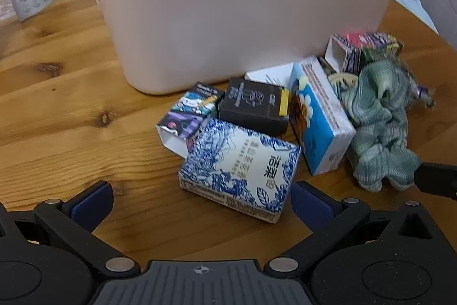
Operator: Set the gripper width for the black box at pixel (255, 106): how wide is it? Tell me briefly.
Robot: The black box at pixel (255, 106): about 4.3 cm.
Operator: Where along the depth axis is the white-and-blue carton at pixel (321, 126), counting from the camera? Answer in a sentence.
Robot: It's 15.4 cm away.
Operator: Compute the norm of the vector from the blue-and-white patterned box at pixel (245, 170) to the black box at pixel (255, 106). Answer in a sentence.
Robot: That's roughly 4.4 cm.
